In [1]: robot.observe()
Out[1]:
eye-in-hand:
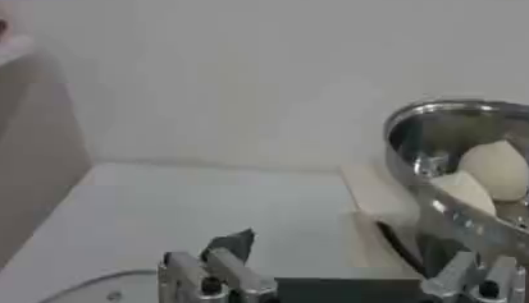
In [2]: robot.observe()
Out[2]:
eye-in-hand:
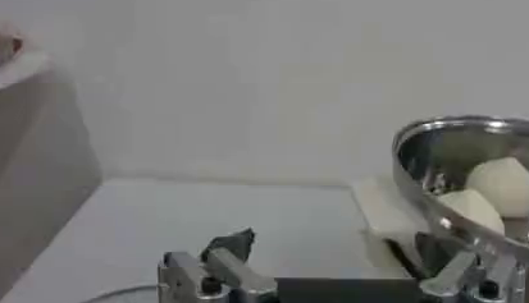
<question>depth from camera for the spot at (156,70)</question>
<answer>The depth of the spot at (156,70) is 708 millimetres.</answer>
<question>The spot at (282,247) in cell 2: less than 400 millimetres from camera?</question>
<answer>no</answer>
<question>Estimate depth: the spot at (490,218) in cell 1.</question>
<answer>Relative to the camera, the spot at (490,218) in cell 1 sits at a depth of 253 millimetres.</answer>
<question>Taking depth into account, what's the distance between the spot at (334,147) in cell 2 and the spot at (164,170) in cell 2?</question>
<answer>Taking depth into account, the spot at (334,147) in cell 2 and the spot at (164,170) in cell 2 are 305 millimetres apart.</answer>
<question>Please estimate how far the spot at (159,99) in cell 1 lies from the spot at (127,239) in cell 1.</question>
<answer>A straight line from the spot at (159,99) in cell 1 to the spot at (127,239) in cell 1 would be 244 millimetres long.</answer>
